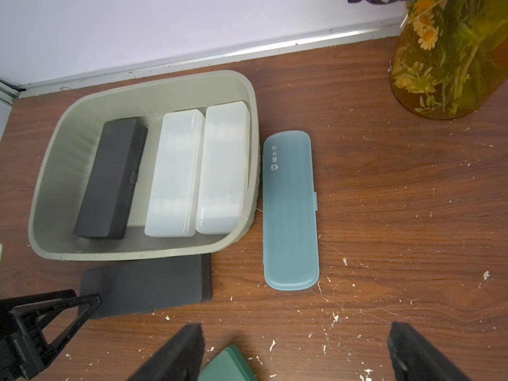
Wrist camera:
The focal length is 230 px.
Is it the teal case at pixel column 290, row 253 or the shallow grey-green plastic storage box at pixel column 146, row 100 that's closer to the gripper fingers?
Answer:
the teal case
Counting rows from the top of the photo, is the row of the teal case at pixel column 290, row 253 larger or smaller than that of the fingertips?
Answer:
smaller
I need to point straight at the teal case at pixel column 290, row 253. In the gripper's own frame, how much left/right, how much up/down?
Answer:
right by 0.8 cm / down by 10.4 cm
